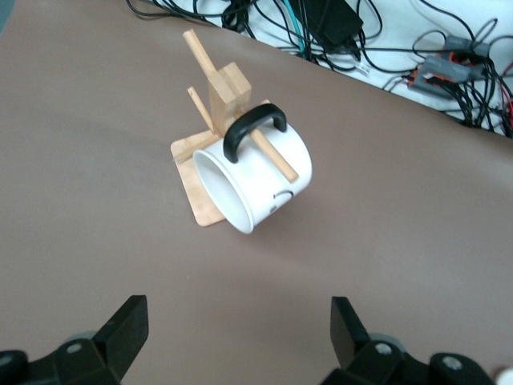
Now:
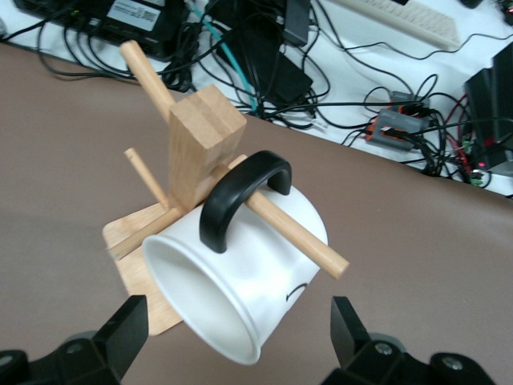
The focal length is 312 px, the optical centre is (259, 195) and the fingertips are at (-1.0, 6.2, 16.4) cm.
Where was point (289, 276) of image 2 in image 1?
[277, 184]
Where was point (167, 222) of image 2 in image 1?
[210, 142]
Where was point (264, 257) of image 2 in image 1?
[261, 169]
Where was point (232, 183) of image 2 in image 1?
[242, 122]
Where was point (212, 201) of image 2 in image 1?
[230, 132]
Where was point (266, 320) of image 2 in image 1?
[258, 207]
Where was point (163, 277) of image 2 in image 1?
[205, 179]
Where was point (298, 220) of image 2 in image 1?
[278, 149]
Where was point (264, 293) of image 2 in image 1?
[258, 191]
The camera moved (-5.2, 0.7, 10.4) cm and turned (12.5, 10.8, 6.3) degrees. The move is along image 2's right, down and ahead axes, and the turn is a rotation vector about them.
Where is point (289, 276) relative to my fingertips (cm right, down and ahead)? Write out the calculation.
Match in image 1: (277, 184)
Lens distortion: small
Corrected for the turn = (277, 184) rotated by (-12.5, -10.8, -6.3) degrees = (220, 254)
Parallax in x = 220 − 289 = -69 px
Pixels from centre = 220 − 259 = -39 px
Depth = (focal length × move right − pixels from centre × move ahead) ÷ parallax = (312 × (-5.2) − (-39) × 10.4) ÷ (-69) = (-1622.4 − (-405.6)) ÷ (-69) = -1216.8 ÷ (-69) = 17.6 cm
Right of the camera = (x − centre x) × depth ÷ focal length = (289 − 259) × 17.6 ÷ 312 = 1.7 cm
Down from the camera = (y − centre y) × depth ÷ focal length = (276 − 195) × 17.6 ÷ 312 = 4.6 cm
From the fingertips = (right, down, depth) − fingertips = (1.7, 4.6, 17.6) − (-1.0, 6.2, 16.4) = (2.7, -1.6, 1.2) cm
Would the fingertips close on that exact spot? maybe
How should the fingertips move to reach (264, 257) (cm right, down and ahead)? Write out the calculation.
Match in image 1: (261, 169)
Lens distortion: small
Corrected for the turn = (261, 169) rotated by (-12.5, -10.8, -6.3) degrees = (202, 241)
Parallax in x = 202 − 264 = -62 px
Pixels from centre = 202 − 259 = -57 px
Depth = (focal length × move right − pixels from centre × move ahead) ÷ parallax = (312 × (-5.2) − (-57) × 10.4) ÷ (-62) = (-1622.4 − (-592.8)) ÷ (-62) = -1029.6 ÷ (-62) = 16.6 cm
Right of the camera = (x − centre x) × depth ÷ focal length = (264 − 259) × 16.6 ÷ 312 = 0.3 cm
Down from the camera = (y − centre y) × depth ÷ focal length = (257 − 195) × 16.6 ÷ 312 = 3.3 cm
From the fingertips = (right, down, depth) − fingertips = (0.3, 3.3, 16.6) − (-1.0, 6.2, 16.4) = (1.3, -2.9, 0.2) cm
Would the fingertips close on that exact spot? no
